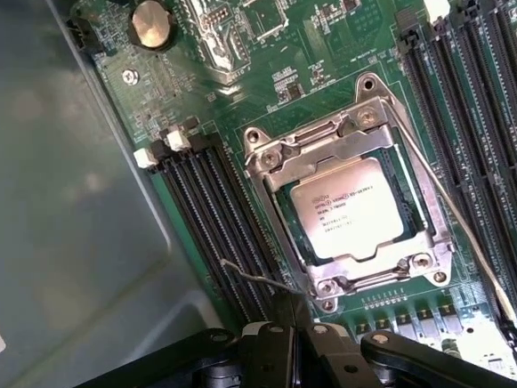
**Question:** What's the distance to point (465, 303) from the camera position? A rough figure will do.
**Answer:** approximately 16 centimetres

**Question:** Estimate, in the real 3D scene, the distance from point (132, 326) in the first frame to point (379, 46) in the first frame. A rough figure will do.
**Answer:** approximately 16 centimetres

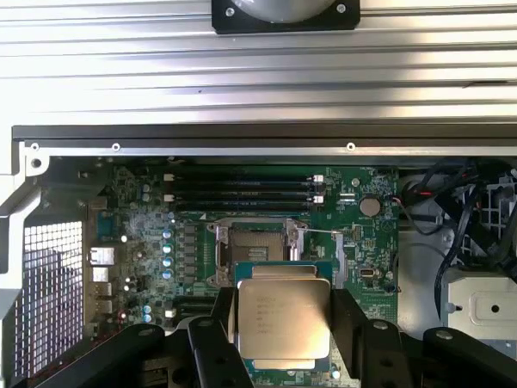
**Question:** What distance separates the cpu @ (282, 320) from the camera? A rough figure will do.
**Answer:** approximately 14 centimetres

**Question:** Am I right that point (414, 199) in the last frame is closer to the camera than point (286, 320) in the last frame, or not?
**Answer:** no

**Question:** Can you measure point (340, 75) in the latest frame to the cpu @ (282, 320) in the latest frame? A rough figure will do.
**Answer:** approximately 31 centimetres

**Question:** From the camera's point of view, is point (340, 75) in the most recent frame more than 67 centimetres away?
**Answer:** no

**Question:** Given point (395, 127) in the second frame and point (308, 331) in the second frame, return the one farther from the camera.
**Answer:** point (395, 127) in the second frame

